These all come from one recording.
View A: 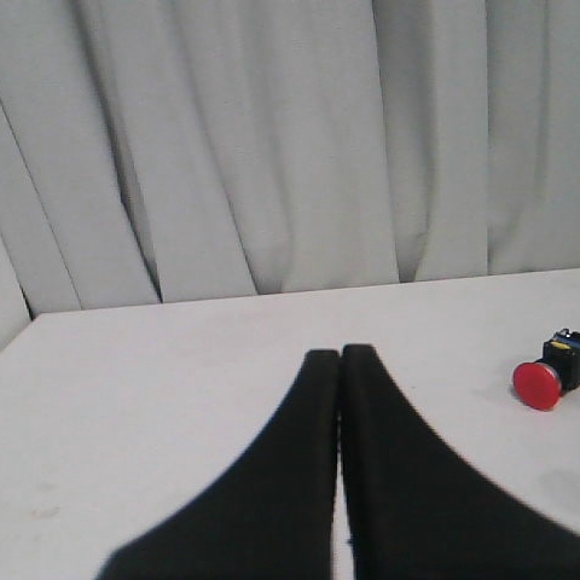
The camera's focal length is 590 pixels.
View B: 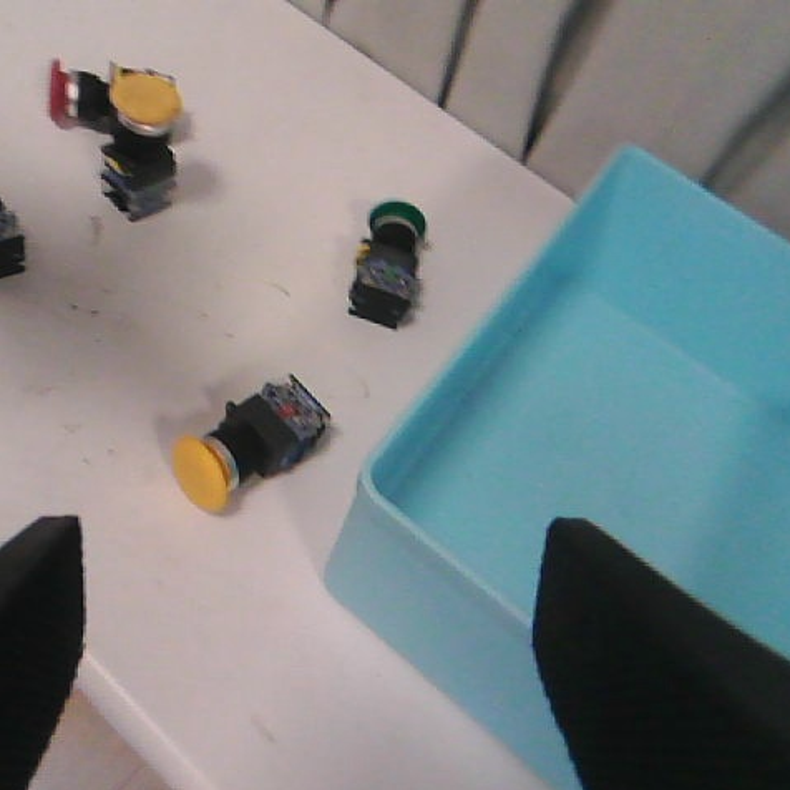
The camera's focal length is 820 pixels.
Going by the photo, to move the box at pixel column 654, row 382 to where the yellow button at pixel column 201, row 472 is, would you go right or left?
Left.
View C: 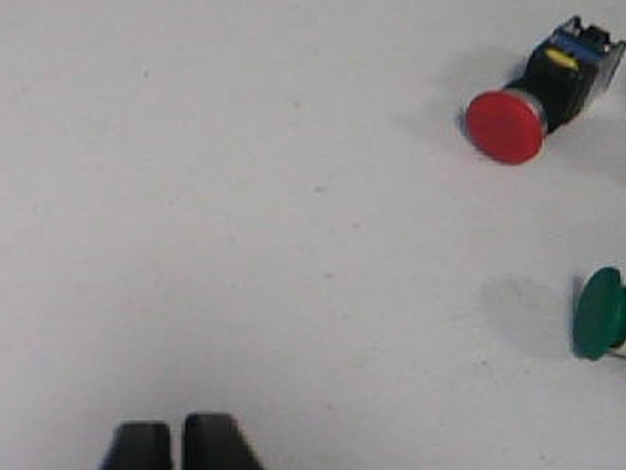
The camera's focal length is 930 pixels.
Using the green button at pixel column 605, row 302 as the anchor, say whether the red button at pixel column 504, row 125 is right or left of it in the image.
Left.
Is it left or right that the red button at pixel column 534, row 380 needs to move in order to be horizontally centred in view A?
Left.
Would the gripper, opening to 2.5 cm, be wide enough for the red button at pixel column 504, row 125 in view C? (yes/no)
No.
